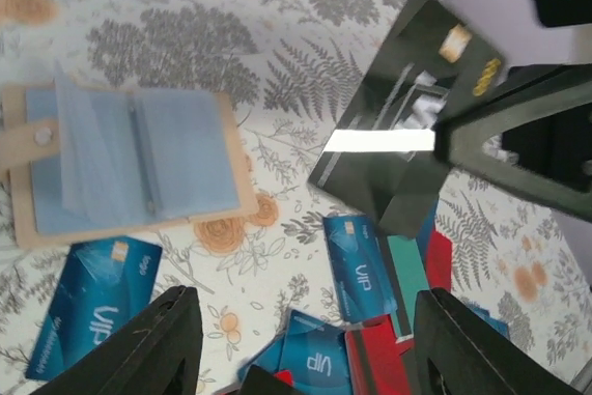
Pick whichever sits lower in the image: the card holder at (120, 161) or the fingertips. The fingertips are lower in the image.
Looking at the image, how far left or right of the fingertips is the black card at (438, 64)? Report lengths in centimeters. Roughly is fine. 5 centimeters to the right, approximately.
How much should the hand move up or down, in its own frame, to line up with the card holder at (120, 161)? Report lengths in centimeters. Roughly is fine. You'd move 6 centimeters down.
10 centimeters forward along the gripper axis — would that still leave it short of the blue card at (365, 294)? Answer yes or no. Yes.
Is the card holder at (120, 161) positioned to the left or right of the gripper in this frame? Looks like left.
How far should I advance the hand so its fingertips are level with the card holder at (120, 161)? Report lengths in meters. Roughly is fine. Roughly 0.19 meters.
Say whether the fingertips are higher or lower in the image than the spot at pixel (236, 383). The fingertips are higher in the image.
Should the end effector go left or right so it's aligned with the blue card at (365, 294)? I'd say right.
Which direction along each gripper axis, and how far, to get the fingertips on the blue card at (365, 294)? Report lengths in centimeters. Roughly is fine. You'd move 5 centimeters to the right, 20 centimeters down and 22 centimeters forward.
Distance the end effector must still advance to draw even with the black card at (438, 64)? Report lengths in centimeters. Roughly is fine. Something like 10 centimeters.
